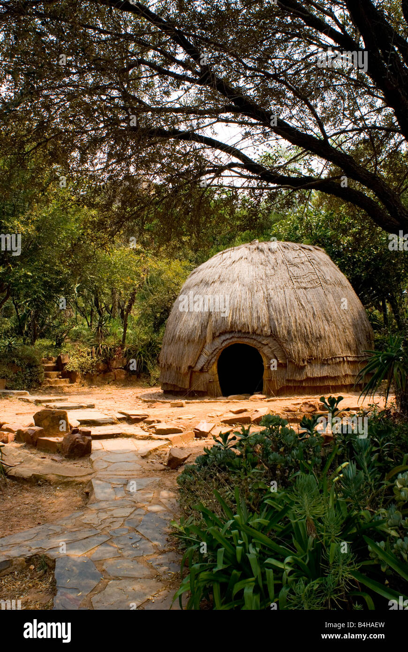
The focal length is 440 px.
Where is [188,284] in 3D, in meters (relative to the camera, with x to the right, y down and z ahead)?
(-0.43, -1.13, 12.09)

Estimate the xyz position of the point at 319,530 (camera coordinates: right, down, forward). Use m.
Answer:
(0.70, 1.24, 2.65)

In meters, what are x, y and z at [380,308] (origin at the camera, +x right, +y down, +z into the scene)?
(5.87, -0.57, 14.61)

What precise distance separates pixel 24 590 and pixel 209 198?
185 inches

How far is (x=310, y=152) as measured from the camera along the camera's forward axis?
6289mm

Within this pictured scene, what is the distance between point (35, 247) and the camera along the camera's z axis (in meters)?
12.8

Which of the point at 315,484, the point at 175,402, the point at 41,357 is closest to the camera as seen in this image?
the point at 315,484

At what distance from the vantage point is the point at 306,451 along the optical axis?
396 centimetres

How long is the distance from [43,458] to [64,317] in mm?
12460

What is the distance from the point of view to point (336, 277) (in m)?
11.3

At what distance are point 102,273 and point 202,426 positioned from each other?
9.88m

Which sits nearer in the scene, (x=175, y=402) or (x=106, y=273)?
(x=175, y=402)

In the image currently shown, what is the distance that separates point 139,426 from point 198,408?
1687 millimetres

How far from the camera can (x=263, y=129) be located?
539 centimetres

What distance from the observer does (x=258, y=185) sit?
5.70m

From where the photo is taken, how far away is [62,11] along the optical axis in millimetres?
4312

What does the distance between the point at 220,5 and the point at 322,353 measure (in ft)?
23.3

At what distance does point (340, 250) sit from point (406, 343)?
7.93 m

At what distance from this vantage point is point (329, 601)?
2361 millimetres

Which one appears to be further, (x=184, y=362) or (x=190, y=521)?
(x=184, y=362)

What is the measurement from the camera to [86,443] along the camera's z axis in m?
6.10

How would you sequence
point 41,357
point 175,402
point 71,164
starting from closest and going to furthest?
point 71,164 → point 175,402 → point 41,357
